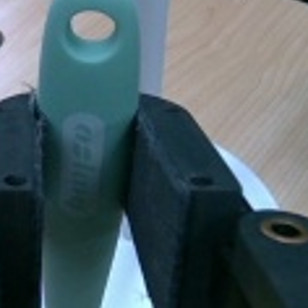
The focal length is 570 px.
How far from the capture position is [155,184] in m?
0.090

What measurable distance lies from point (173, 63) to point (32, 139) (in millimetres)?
471

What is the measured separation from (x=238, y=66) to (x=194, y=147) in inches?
18.65

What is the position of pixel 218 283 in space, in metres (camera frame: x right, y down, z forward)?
(0.008, 0.018, 0.084)

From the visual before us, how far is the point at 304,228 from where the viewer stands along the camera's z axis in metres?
0.077

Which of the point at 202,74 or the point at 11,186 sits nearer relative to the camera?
the point at 11,186

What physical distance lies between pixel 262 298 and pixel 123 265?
0.337 m

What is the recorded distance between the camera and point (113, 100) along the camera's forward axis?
0.097 metres

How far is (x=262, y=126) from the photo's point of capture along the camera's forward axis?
0.502 meters

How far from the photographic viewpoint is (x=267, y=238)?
2.91 inches

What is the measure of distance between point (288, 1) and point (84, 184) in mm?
561

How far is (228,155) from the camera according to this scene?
47.2cm

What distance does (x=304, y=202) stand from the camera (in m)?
0.455

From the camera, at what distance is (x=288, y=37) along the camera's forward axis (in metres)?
0.583

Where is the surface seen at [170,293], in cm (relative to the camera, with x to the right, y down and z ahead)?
(0.2, 2.0, 8.5)

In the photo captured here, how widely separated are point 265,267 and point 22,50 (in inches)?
20.42

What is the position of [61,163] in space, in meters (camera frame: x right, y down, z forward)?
(-0.018, 0.002, 0.107)

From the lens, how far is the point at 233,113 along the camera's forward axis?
511 millimetres
